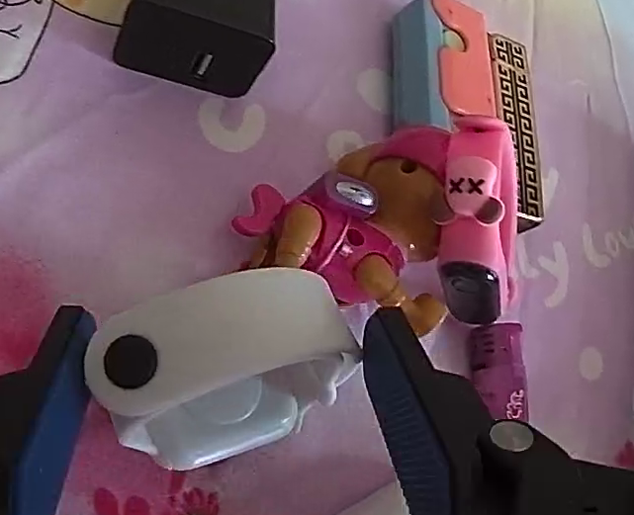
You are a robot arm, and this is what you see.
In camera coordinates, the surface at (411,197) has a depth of 6.4 inches.
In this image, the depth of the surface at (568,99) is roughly 10.3 inches.
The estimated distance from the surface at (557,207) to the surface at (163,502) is 7.3 inches.
